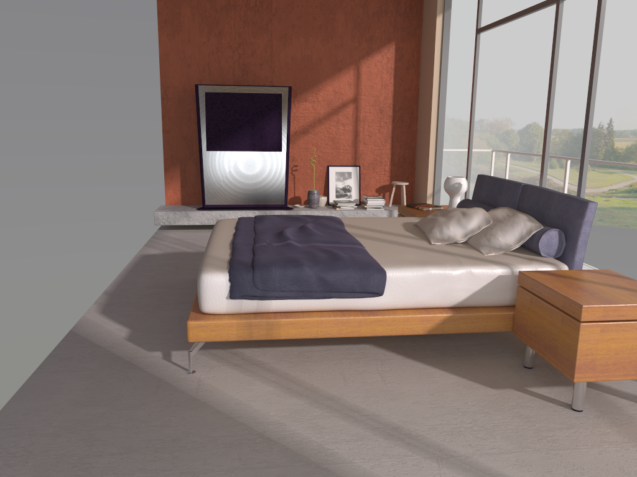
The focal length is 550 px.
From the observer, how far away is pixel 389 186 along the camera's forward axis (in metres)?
7.86

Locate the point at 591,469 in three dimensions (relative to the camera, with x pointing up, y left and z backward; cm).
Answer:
(-95, -112, -226)

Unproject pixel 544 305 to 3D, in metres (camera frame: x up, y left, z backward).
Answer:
(-0.35, -1.19, -2.89)

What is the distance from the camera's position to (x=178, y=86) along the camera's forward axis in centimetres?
724

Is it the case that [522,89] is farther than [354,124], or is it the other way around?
[522,89]

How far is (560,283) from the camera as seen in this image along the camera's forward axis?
9.58 ft

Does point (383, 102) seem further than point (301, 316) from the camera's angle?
Yes

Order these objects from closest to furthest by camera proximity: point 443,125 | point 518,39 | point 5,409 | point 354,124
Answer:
point 5,409 < point 443,125 < point 354,124 < point 518,39

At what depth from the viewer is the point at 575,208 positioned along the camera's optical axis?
3446mm

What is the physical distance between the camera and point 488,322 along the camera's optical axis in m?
3.25

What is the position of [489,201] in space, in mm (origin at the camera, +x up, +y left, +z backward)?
(311, -1434, -4632)

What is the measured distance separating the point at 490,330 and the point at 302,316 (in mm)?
1118

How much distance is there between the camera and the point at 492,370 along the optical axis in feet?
10.4

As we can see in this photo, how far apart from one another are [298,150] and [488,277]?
4757mm

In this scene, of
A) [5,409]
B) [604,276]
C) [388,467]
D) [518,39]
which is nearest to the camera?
[388,467]

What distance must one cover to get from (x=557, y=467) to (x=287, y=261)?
168 cm

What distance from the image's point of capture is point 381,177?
25.7ft

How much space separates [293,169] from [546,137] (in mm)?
3807

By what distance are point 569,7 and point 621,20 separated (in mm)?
1916

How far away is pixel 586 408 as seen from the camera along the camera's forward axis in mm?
2757

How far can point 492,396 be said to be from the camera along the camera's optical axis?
9.40 ft

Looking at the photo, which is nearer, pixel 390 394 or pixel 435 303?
pixel 390 394

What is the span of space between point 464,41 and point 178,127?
62.6ft
